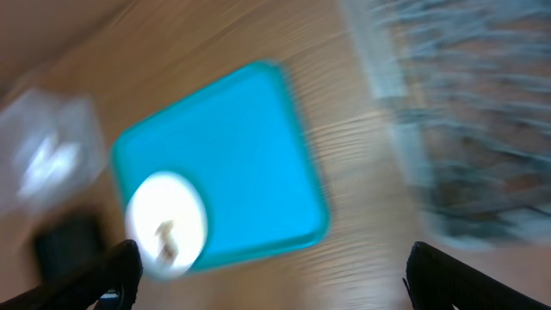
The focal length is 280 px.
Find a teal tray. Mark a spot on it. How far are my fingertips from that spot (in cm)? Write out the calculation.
Where the fingertips would meet: pixel (272, 256), depth ≈ 9.5 cm
Teal tray: pixel (225, 138), depth ≈ 49.3 cm
Forward = object depth - fingertip depth = 49.3 - 9.5 = 39.8 cm
Right of the fingertips ≈ -8.4 cm
Down from the fingertips ≈ -6.2 cm
Distance = sqrt(forward^2 + right^2 + down^2) = sqrt(39.8^2 + (-8.4)^2 + (-6.2)^2) = 41.1 cm
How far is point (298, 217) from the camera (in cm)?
44.6
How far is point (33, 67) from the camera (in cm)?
69.0
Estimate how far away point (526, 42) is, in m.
0.312
